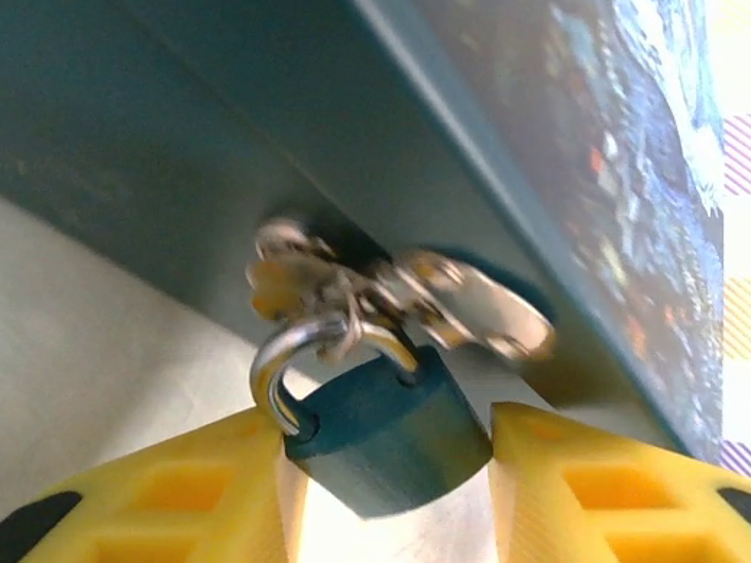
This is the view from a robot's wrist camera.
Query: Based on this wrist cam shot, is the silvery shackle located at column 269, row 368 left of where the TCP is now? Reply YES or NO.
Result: YES
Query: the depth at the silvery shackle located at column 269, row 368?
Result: 0.069 m
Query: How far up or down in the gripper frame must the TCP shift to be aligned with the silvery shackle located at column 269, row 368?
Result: 0.026 m up
